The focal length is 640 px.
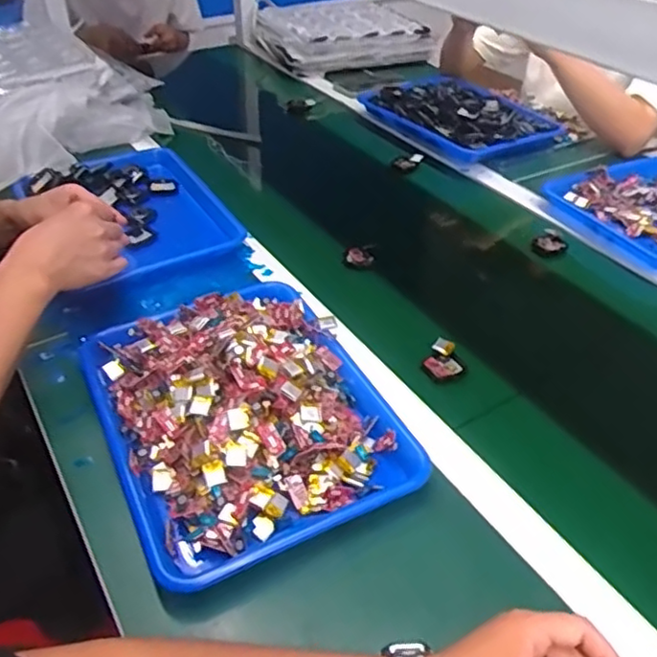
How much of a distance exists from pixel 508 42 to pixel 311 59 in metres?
0.40

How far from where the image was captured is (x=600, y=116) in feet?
3.40

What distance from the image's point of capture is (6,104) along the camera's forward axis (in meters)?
0.96

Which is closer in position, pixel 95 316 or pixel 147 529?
pixel 147 529

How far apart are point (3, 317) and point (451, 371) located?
17.44 inches

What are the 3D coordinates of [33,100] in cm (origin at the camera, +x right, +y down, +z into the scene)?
(-44.6, -34.5, 96.4)

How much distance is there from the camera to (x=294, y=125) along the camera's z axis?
4.856ft

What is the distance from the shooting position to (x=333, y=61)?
1338 mm

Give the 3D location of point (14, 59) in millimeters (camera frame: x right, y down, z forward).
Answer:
(-497, -426, 1012)

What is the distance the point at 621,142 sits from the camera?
1056 mm

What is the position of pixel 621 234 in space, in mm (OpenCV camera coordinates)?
(400, -129, 873)

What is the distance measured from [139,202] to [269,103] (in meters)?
0.72

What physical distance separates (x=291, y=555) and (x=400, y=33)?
1.19m

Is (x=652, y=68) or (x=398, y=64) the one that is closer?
(x=652, y=68)

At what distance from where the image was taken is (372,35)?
4.395ft

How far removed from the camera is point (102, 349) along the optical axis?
26.39 inches

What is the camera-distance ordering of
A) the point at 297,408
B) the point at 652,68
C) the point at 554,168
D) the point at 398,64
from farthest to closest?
the point at 398,64, the point at 554,168, the point at 297,408, the point at 652,68

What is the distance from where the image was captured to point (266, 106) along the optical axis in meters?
1.55

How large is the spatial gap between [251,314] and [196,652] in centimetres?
35.2

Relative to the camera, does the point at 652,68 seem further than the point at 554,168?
No

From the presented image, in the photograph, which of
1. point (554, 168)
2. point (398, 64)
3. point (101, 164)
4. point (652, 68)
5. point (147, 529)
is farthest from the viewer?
point (398, 64)

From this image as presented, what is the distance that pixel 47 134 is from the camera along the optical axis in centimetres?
95.5

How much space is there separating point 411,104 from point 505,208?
0.816 ft
